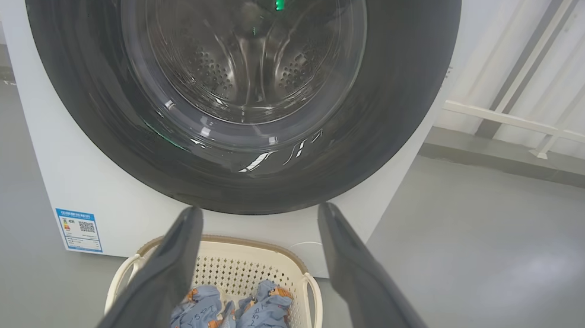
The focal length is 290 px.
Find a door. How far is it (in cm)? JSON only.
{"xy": [400, 102], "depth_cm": 36.8}
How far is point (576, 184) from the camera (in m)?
1.430
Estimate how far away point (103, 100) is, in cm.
37.6
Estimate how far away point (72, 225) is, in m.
0.536
